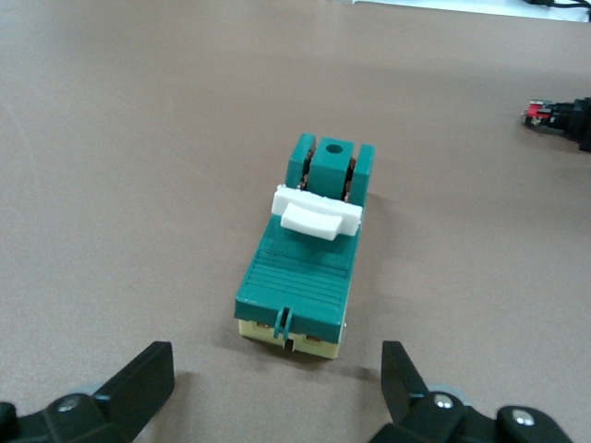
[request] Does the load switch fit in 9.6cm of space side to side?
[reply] Yes
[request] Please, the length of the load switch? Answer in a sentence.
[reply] I'd guess 10.8cm.
